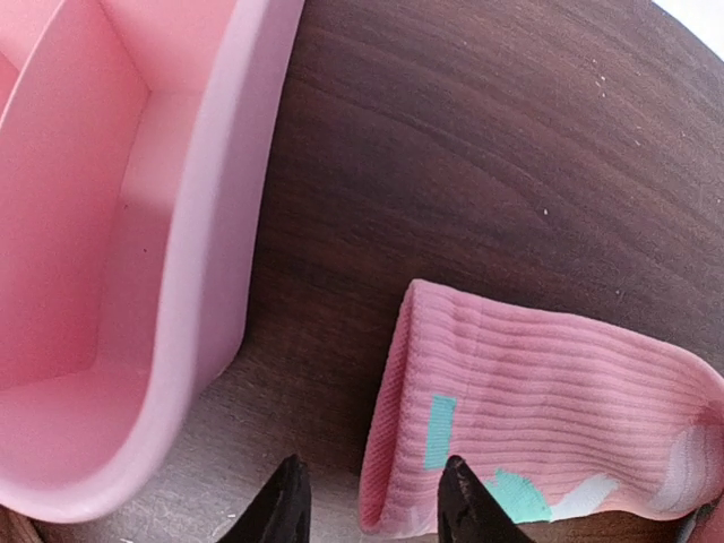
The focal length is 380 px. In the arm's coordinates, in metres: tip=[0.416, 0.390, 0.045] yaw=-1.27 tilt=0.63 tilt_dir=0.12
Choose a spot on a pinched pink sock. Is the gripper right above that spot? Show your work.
Pinched pink sock: pixel (579, 415)
Going straight down, the gripper lands at: (367, 459)
Offset right in the image ≈ 0.072 m
Offset up in the image ≈ 0.007 m
Image right, in the arm's axes = (cos(yaw), sin(yaw)) = (cos(-1.27), sin(-1.27)) = (0.296, -0.955)
Image up, in the arm's axes = (-sin(yaw), cos(yaw)) = (0.955, 0.296)
Move = offset right · image right + offset up · image up = 0.072 · (0.296, -0.955) + 0.007 · (0.955, 0.296) = (0.028, -0.067) m
Target = tip + move = (0.416, 0.390) + (0.028, -0.067) = (0.444, 0.323) m
Length of the move = √(0.028² + (-0.067)²) = 0.073 m
Lined up (within 0.02 m)? 0.073 ≥ 0.02, so no
